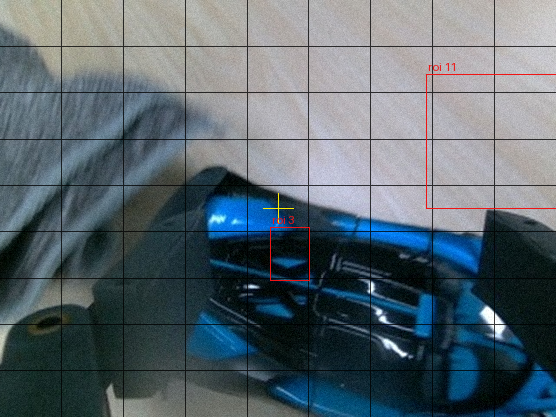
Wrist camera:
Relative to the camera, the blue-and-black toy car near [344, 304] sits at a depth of 104 mm.
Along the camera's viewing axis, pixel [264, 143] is 181 mm out.
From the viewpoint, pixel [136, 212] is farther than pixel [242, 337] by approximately 64 mm.
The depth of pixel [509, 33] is 186 mm.
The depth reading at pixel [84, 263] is 164 mm.
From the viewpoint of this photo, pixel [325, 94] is 189 mm away.
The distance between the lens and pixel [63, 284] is 164 mm.
